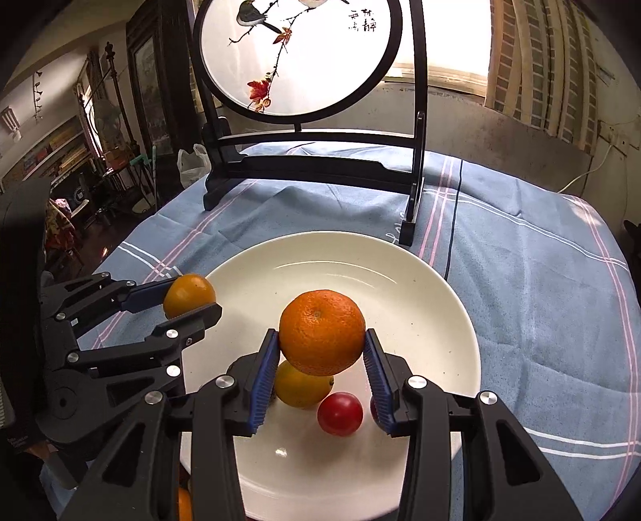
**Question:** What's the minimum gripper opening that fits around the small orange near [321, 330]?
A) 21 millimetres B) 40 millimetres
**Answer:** B) 40 millimetres

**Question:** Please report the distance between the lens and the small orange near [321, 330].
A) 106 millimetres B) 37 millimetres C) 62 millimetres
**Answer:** A) 106 millimetres

